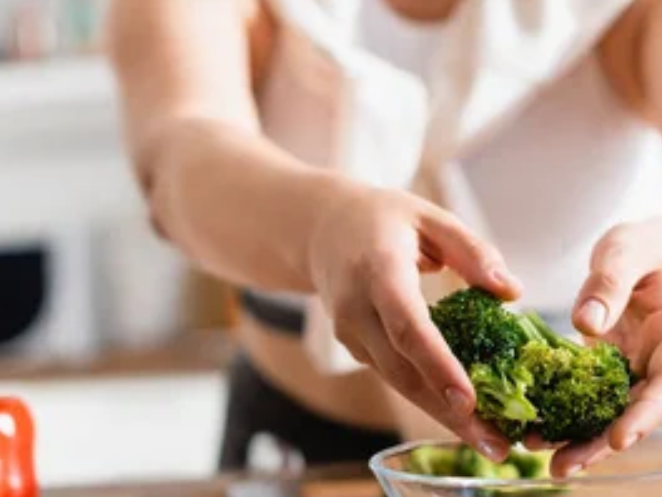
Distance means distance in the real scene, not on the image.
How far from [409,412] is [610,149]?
1.34ft

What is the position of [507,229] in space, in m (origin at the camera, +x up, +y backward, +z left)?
(0.02, -1.62, -0.16)

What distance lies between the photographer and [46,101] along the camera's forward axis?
12.0 ft

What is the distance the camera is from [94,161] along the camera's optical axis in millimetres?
3909

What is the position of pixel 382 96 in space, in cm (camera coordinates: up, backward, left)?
(13, -154, -4)

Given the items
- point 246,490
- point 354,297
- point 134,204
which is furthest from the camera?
point 134,204

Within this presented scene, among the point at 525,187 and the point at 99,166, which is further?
the point at 99,166

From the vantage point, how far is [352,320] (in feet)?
3.04

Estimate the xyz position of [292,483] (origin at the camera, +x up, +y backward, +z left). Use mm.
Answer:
(-180, -1386, 30)

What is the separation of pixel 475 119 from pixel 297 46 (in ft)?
0.57

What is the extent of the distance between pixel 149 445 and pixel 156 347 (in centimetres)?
34

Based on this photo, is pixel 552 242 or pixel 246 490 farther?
pixel 552 242

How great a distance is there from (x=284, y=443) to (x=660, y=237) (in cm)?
76

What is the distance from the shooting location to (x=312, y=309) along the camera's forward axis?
59.9 inches

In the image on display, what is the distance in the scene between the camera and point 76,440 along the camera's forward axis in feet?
10.7

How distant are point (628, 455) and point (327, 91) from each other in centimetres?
56

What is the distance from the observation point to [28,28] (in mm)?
3676

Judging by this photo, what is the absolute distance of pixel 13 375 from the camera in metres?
3.31

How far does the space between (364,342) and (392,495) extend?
0.08 meters

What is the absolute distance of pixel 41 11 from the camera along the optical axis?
3.79 metres

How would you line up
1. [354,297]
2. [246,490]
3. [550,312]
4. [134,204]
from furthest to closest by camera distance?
[134,204] > [550,312] > [246,490] > [354,297]

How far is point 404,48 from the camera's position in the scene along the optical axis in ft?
5.42

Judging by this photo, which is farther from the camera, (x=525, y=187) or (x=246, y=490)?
(x=525, y=187)
